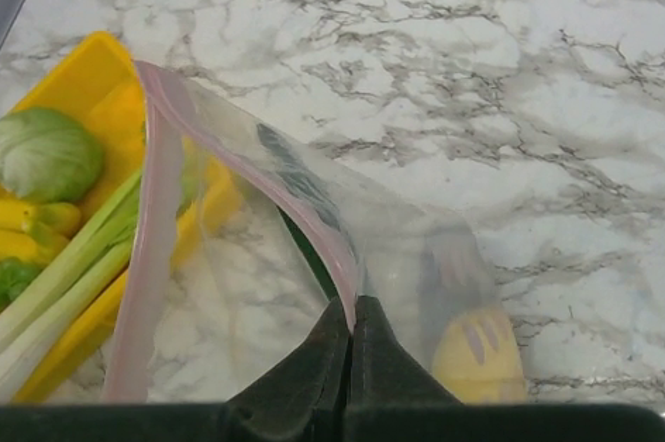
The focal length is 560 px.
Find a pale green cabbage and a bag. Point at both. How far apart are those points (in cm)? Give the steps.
Pale green cabbage: at (42, 155), depth ≈ 50.2 cm
Bag: at (258, 230), depth ≈ 53.0 cm
Gap across the image ≈ 20.4 cm
Depth gap = 53.0 - 50.2 = 2.8 cm
Straight-line distance = √(gap across the image² + depth gap²) = √(20.4² + 2.8²) = 20.6 cm
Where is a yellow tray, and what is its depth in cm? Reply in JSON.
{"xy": [92, 86], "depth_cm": 59.0}
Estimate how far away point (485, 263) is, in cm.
47.8
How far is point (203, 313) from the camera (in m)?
0.520
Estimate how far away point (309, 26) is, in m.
0.586
